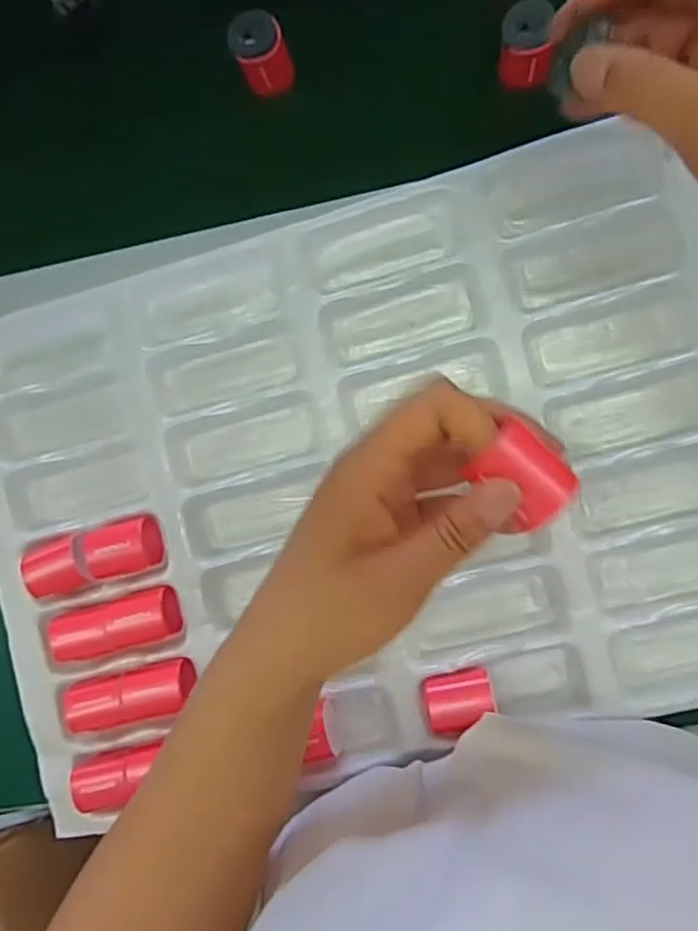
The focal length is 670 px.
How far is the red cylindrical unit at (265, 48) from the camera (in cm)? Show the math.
Edges: (243, 12), (279, 96)
True size ≈ 5.5 cm
Size in pixels = √((279 − 243)² + (96 − 12)²) = 91 px
Depth = focal length × true size ÷ size in pixels = 670 × 5.5 ÷ 91 = 40.5 cm
